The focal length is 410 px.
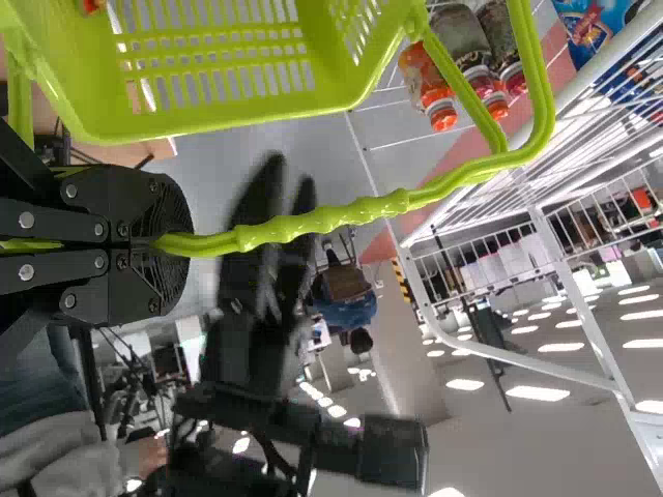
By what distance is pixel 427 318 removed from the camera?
60.5 centimetres

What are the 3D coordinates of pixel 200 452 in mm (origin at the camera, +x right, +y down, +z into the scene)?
(-96, 154, 297)

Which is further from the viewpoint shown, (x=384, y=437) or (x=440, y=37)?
(x=440, y=37)

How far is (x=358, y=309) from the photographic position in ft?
10.793

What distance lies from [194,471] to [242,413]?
0.070 m

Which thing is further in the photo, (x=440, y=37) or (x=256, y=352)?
(x=440, y=37)

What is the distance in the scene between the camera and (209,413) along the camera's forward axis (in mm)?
274

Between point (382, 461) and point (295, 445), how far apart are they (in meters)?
0.058

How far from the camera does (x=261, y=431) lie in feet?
0.869

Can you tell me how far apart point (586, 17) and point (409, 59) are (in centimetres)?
24.5

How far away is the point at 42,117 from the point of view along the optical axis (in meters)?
1.179

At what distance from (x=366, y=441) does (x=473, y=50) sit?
0.497m

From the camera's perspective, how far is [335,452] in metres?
0.271

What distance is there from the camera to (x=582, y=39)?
0.424 m

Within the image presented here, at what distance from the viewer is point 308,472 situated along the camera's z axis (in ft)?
0.866

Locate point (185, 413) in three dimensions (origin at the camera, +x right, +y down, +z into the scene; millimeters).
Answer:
(-98, 115, 275)
